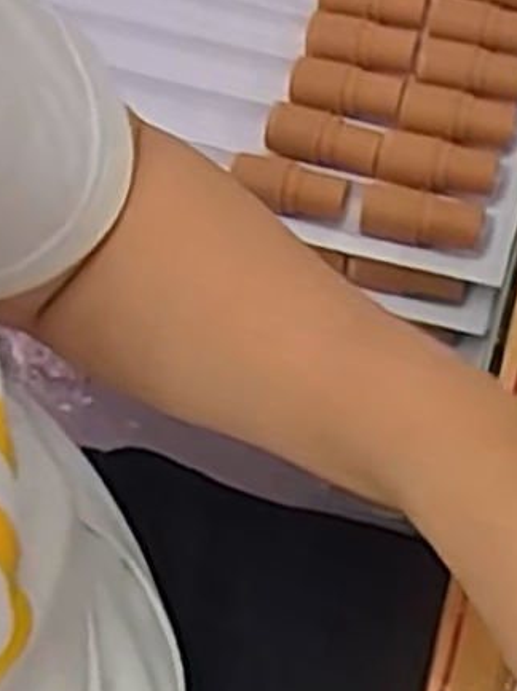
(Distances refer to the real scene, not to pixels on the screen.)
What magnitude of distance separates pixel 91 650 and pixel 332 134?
0.272 m

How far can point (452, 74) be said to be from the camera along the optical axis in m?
0.562

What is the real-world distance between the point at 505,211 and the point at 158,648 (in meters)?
0.254

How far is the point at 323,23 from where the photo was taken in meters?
0.583

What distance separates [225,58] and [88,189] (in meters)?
0.242

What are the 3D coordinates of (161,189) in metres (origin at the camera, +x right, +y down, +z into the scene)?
(-0.033, -0.054, 0.399)

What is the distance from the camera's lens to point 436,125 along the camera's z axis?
55.4 centimetres

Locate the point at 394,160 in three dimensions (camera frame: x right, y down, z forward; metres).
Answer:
(0.066, -0.090, 0.554)

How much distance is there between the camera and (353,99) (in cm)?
56.4

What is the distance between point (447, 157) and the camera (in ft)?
1.801

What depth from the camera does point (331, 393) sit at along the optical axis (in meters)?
0.352

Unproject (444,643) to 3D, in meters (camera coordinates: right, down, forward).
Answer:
(0.065, 0.103, 0.410)

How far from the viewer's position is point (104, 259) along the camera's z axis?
1.245 ft

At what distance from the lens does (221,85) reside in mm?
584

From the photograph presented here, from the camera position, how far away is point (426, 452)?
1.087 ft

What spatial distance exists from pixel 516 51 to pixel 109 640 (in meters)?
0.343

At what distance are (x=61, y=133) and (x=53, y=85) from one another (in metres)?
0.015
